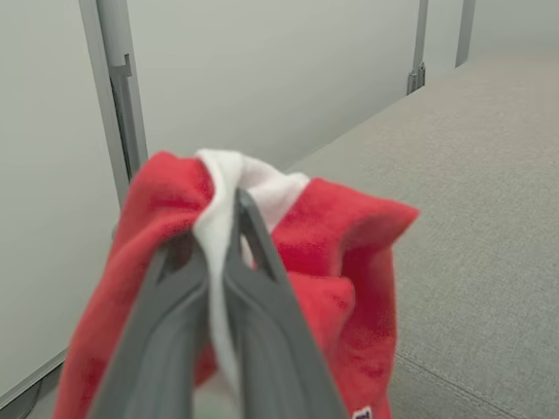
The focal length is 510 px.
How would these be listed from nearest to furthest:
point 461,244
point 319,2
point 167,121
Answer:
1. point 461,244
2. point 167,121
3. point 319,2

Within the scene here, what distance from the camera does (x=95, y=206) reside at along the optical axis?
0.76 metres

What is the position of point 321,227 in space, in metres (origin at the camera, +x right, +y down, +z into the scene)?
(0.009, 0.003, 0.107)

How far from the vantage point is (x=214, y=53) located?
2.839 ft

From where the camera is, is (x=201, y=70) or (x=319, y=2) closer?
(x=201, y=70)

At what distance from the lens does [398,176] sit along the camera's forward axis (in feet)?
2.14

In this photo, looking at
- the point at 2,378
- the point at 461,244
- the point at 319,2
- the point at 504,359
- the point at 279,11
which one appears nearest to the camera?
the point at 504,359

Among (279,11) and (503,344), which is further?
(279,11)

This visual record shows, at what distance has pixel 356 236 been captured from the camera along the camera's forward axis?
11.3 cm

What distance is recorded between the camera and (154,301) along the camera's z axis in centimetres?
7.4

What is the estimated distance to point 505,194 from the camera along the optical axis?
0.60m

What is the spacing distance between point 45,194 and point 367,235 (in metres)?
0.66

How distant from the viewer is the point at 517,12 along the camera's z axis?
138.2cm

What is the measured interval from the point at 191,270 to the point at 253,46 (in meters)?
0.93

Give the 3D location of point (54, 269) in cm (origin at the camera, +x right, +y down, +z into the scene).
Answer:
(-33.7, 9.0, 73.1)

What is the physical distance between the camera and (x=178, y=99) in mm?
831

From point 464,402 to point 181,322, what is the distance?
1.320 ft

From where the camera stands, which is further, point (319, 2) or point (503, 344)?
point (319, 2)

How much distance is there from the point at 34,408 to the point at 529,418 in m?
0.72

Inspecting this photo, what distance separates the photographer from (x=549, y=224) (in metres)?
0.55

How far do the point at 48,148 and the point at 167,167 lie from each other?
645 mm

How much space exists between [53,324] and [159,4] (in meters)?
0.52

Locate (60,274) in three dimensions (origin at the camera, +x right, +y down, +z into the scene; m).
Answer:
(-0.331, 0.099, 0.740)
